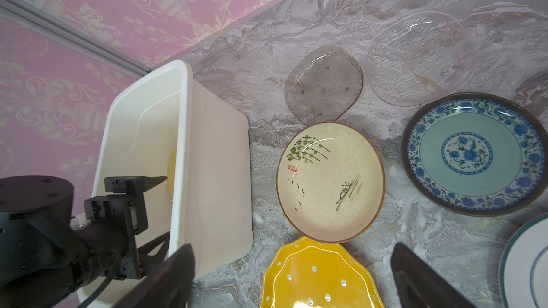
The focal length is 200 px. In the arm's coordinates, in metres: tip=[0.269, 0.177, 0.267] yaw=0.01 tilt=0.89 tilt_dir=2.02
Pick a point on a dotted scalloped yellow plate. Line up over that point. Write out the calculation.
Dotted scalloped yellow plate: at (318, 286)
Going straight down, the gripper lands at: (365, 223)
Offset right in the picture ≈ -0.084 m
Offset up in the picture ≈ -0.088 m
Picture right, in the arm's axes = (cos(yaw), sin(yaw)) = (cos(0.01), sin(0.01)) = (1.000, 0.010)
Picture up, in the arm's axes = (-sin(yaw), cos(yaw)) = (-0.010, 1.000)
Move = offset right × picture right + offset up × picture up = -0.084 × (1.000, 0.010) + (-0.088) × (-0.010, 1.000) = (-0.083, -0.089) m
Target = tip + move = (0.269, 0.177) + (-0.083, -0.089) = (0.186, 0.088) m
Distance to move = √((-0.083)² + (-0.089)²) = 0.122 m
Lined up before the move (within 0.02 m)? 0.122 ≥ 0.02, so no
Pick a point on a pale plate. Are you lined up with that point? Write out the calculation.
Pale plate: at (330, 173)
Going straight down, the gripper lands at: (365, 223)
Offset right in the picture ≈ -0.051 m
Offset up in the picture ≈ 0.074 m
Picture right, in the arm's axes = (cos(yaw), sin(yaw)) = (cos(0.01), sin(0.01)) = (1.000, 0.010)
Picture up, in the arm's axes = (-sin(yaw), cos(yaw)) = (-0.010, 1.000)
Move = offset right × picture right + offset up × picture up = -0.051 × (1.000, 0.010) + 0.074 × (-0.010, 1.000) = (-0.052, 0.073) m
Target = tip + move = (0.269, 0.177) + (-0.052, 0.073) = (0.217, 0.250) m
Distance to move = √((-0.052)² + 0.073²) = 0.090 m
Lined up (within 0.02 m)? 0.090 ≥ 0.02, so no
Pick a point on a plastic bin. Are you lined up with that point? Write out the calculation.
Plastic bin: at (166, 112)
Going straight down, the gripper lands at: (365, 223)
Offset right in the picture ≈ -0.371 m
Offset up in the picture ≈ 0.206 m
Picture right, in the arm's axes = (cos(yaw), sin(yaw)) = (cos(0.01), sin(0.01)) = (1.000, 0.010)
Picture up, in the arm's axes = (-sin(yaw), cos(yaw)) = (-0.010, 1.000)
Move = offset right × picture right + offset up × picture up = -0.371 × (1.000, 0.010) + 0.206 × (-0.010, 1.000) = (-0.373, 0.202) m
Target = tip + move = (0.269, 0.177) + (-0.373, 0.202) = (-0.104, 0.379) m
Distance to move = √((-0.373)² + 0.202²) = 0.424 m
Lined up (within 0.02 m)? 0.424 ≥ 0.02, so no
